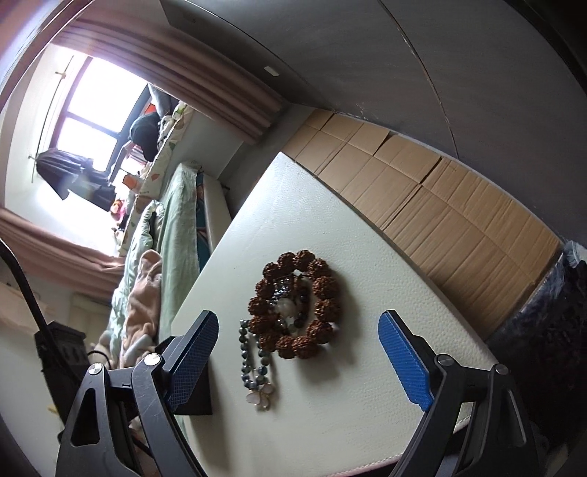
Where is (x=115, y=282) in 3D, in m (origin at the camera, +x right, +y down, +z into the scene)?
(-1.774, 0.294, 1.664)

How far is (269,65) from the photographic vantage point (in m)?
0.85

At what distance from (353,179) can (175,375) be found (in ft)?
2.66

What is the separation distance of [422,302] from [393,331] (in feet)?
0.12

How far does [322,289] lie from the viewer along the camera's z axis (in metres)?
0.16

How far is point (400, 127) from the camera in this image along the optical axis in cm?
63.1

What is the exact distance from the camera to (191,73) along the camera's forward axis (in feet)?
3.14

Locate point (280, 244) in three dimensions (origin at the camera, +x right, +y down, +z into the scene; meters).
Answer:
(-0.017, -0.008, 0.234)

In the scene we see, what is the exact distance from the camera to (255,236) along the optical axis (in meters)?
0.28

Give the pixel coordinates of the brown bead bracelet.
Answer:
(295, 305)

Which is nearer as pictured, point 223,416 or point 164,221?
point 223,416

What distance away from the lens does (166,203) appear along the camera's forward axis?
3.532ft

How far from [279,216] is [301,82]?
1.00 metres

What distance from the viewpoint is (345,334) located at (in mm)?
147

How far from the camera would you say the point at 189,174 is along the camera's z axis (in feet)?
4.07

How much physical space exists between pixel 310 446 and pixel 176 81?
5.400 ft

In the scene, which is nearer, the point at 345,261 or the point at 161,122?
the point at 345,261

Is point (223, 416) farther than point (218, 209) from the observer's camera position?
No
